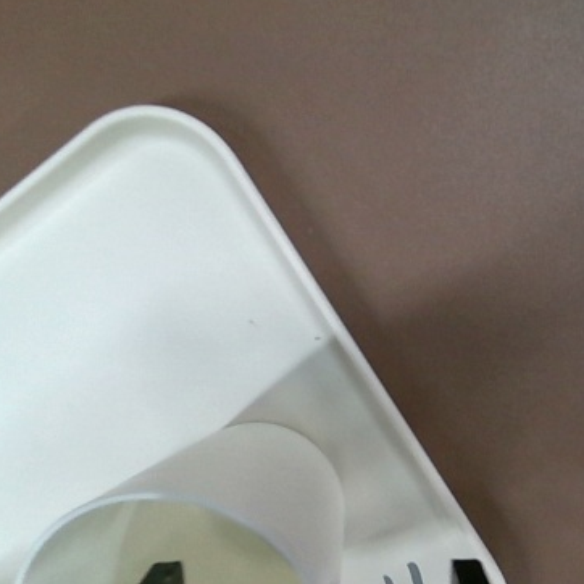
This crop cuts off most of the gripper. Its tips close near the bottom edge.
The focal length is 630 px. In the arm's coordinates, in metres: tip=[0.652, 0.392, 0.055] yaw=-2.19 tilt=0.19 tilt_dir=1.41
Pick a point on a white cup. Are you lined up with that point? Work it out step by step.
White cup: at (244, 507)
Going straight down, the gripper lands at: (333, 539)
Gap right in the image ≈ -0.011 m
Gap up in the image ≈ 0.030 m
Image right, in the arm's axes = (cos(yaw), sin(yaw)) = (cos(-2.19), sin(-2.19)) = (-0.580, -0.814)
Image up, in the arm's axes = (-sin(yaw), cos(yaw)) = (0.814, -0.580)
Move = gap right × image right + gap up × image up = -0.011 × (-0.580, -0.814) + 0.030 × (0.814, -0.580) = (0.031, -0.008) m
Goal = tip + move = (0.652, 0.392) + (0.031, -0.008) = (0.683, 0.384) m
Length of the move = √(0.031² + (-0.008)²) = 0.032 m
Lined up (within 0.02 m)? 0.032 ≥ 0.02, so no
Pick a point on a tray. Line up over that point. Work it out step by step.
Tray: at (129, 308)
Going straight down, the gripper lands at: (333, 539)
Gap right in the image ≈ -0.075 m
Gap up in the image ≈ 0.066 m
Image right, in the arm's axes = (cos(yaw), sin(yaw)) = (cos(-2.19), sin(-2.19)) = (-0.580, -0.814)
Image up, in the arm's axes = (-sin(yaw), cos(yaw)) = (0.814, -0.580)
Move = gap right × image right + gap up × image up = -0.075 × (-0.580, -0.814) + 0.066 × (0.814, -0.580) = (0.097, 0.023) m
Goal = tip + move = (0.652, 0.392) + (0.097, 0.023) = (0.749, 0.415) m
Length of the move = √(0.097² + 0.023²) = 0.100 m
Lined up already (within 0.02 m)? 0.100 ≥ 0.02, so no
